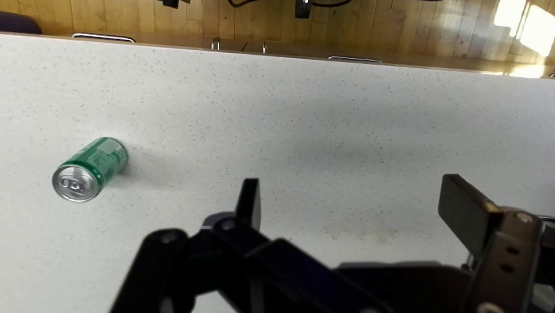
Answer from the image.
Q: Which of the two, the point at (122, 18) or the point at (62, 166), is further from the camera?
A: The point at (122, 18) is further away.
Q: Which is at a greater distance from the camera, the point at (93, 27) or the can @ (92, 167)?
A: Probably the point at (93, 27).
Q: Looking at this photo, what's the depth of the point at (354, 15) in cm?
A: I'd say 122.4 cm.
